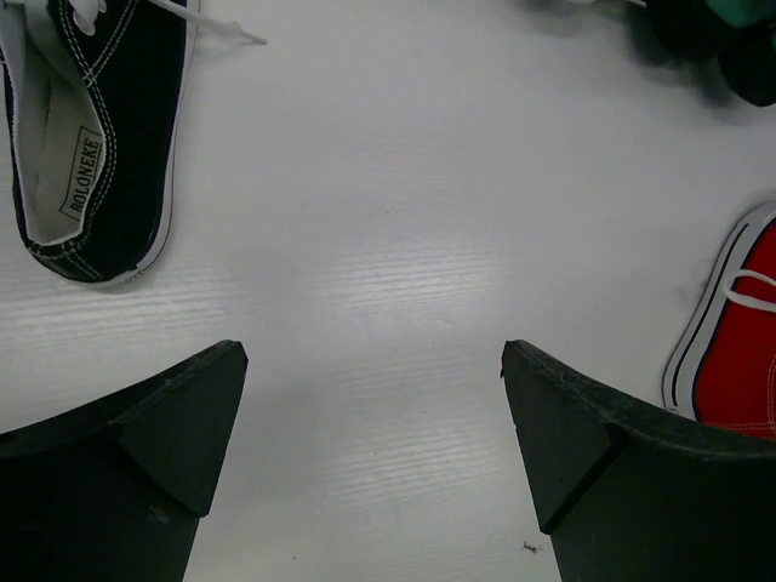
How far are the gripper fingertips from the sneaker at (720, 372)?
I'd put it at 30.3 cm.

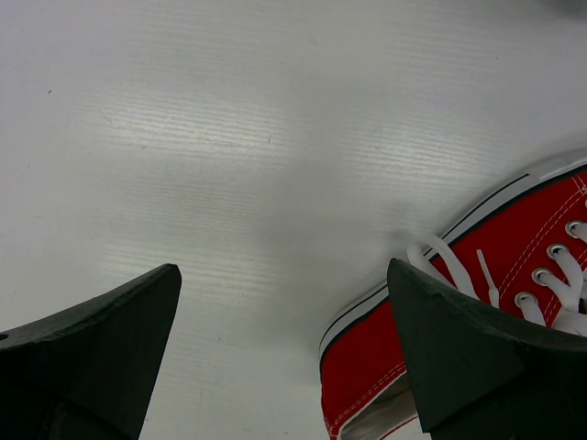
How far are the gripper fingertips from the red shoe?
I'd put it at 13.8 cm.

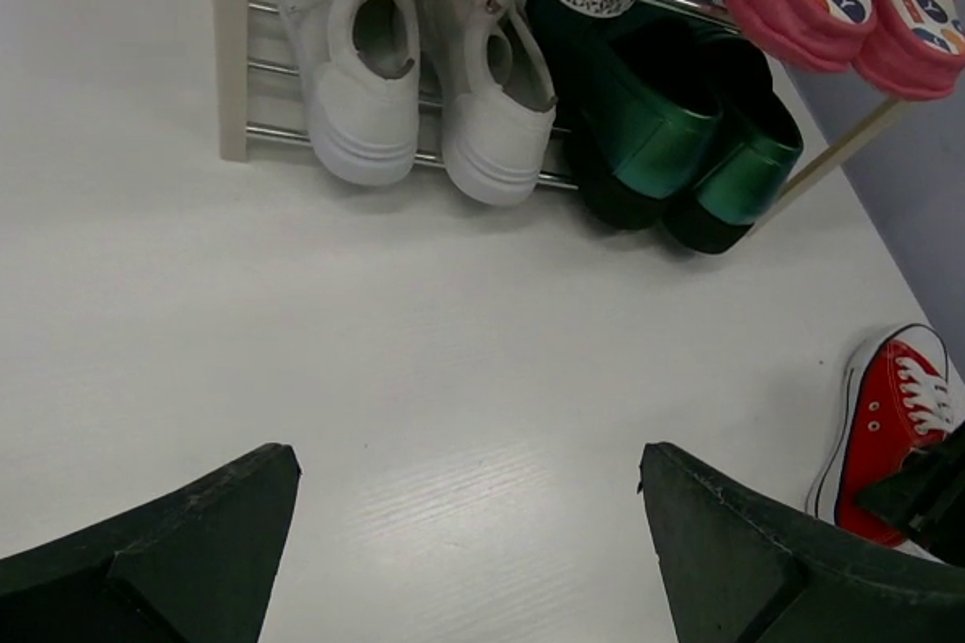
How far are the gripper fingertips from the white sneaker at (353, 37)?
I'd put it at 34.7 cm.

